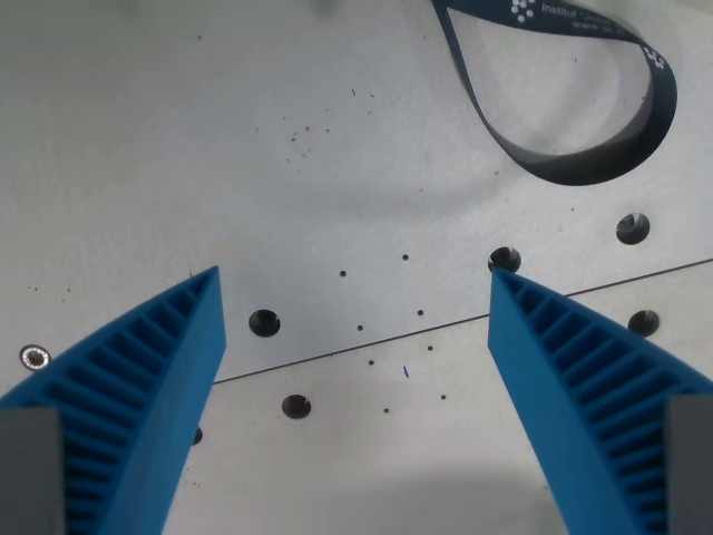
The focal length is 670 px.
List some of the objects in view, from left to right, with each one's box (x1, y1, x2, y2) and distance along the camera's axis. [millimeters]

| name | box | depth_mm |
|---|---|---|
| metal ring | [20, 344, 51, 371] | 395 |
| dark blue lanyard | [432, 0, 677, 185] | 343 |

